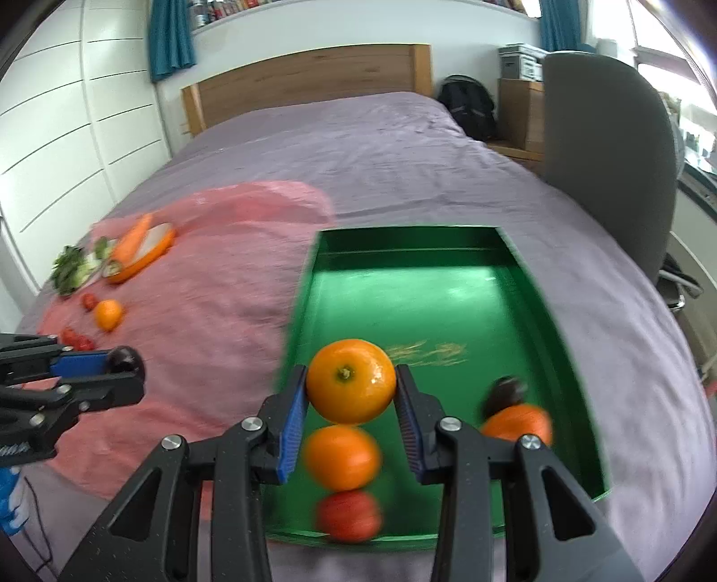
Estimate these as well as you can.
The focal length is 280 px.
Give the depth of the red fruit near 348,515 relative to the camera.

I'd say 4.4 inches.

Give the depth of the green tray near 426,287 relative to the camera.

I'd say 10.6 inches.

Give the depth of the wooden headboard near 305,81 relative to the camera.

I'd say 47.3 inches.

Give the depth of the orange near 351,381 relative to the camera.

I'd say 3.8 inches.

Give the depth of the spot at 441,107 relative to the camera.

I'd say 42.5 inches.

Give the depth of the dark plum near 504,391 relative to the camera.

I'd say 6.2 inches.

